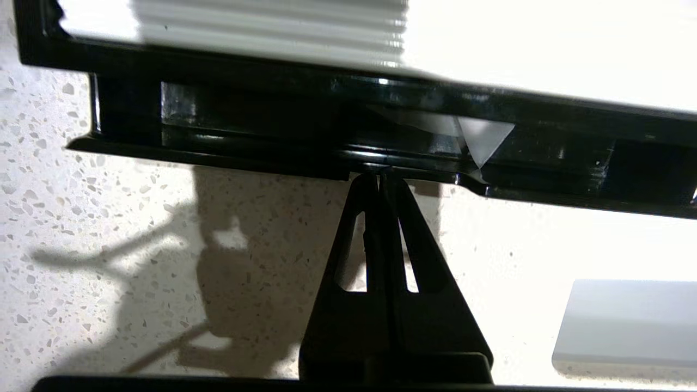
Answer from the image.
- What's the camera depth reading for the spot at pixel <557, 86>?
- 10.6 cm.
- When you look at this photo, can you tell me which of the two, the spot at pixel <485, 25> or the spot at pixel <161, 114>, is positioned farther away from the camera that took it?
- The spot at pixel <161, 114>.
- Find the distance between the spot at pixel <233, 268> and the spot at pixel <172, 96>.
- 8.9 cm.
- How far into the scene is the spot at pixel <45, 186>, counting from the camera?
- 16.4 cm.
- If I'm looking through this camera, how far away is the spot at pixel <179, 118>?
- 14.1 cm.
- How far is the spot at pixel <172, 96> from me, looking through this camera?
- 13.8 cm.
- Estimate the distance from the camera to the spot at pixel <233, 268>.
- 18.3 cm.
